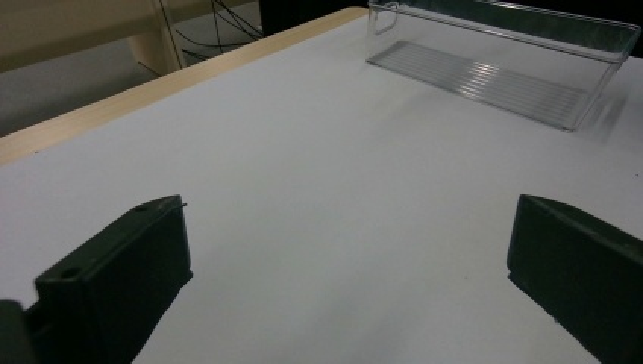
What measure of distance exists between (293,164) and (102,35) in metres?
1.525

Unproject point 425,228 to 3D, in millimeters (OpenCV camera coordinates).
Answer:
(77, 34, 244)

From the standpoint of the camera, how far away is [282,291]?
207 millimetres

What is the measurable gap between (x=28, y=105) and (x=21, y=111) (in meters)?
0.056

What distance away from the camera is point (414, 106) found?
1.186ft

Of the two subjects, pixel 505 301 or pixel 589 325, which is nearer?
pixel 589 325

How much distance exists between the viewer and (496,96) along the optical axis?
36.3cm

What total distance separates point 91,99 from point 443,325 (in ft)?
6.633

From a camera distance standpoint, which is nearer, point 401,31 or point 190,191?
point 190,191

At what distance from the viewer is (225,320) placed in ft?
0.635

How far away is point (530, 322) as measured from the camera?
7.59 inches

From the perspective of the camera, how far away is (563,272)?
78 millimetres

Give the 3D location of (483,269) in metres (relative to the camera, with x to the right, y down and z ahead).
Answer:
(0.108, 0.058, 0.219)

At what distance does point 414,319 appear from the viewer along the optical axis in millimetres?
194

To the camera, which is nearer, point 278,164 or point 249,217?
point 249,217

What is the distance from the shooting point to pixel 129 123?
0.342 m

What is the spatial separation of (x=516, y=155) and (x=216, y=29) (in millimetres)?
2113
